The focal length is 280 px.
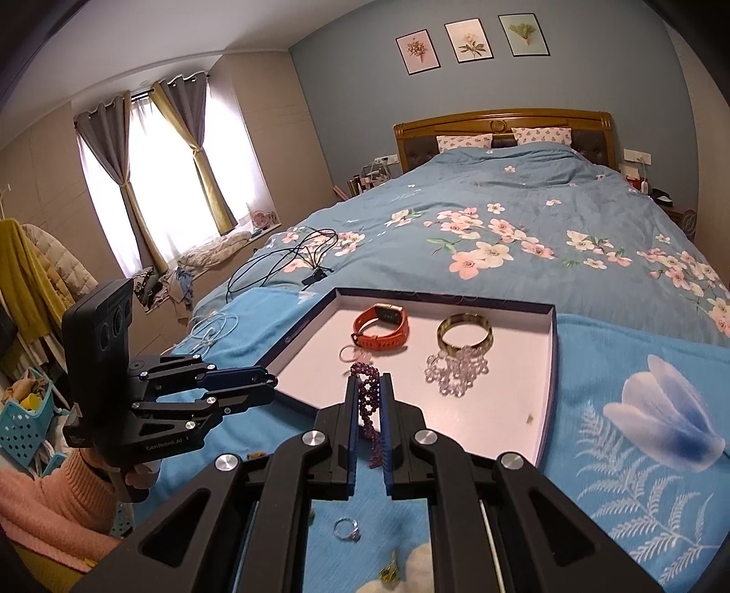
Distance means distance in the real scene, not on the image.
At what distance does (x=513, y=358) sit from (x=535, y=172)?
1.481 meters

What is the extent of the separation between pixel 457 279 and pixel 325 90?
2.780 meters

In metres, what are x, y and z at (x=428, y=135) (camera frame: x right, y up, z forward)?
(0.497, 1.453, 1.884)

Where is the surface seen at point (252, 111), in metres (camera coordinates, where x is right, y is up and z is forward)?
(-1.043, 1.860, 1.896)

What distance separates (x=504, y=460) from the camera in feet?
0.197

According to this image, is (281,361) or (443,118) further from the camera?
(443,118)

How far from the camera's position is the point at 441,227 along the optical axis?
0.664 meters

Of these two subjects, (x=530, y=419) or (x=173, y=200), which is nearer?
(x=530, y=419)

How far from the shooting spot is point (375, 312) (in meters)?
0.357

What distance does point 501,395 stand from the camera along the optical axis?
0.223m

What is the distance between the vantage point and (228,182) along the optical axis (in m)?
2.232

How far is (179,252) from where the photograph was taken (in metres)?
2.063

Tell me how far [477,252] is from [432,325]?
307mm

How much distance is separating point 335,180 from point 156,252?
1.987 metres

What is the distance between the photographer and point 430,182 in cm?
141.5

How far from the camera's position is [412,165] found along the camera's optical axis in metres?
2.137

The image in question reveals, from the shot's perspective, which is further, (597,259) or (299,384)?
(597,259)
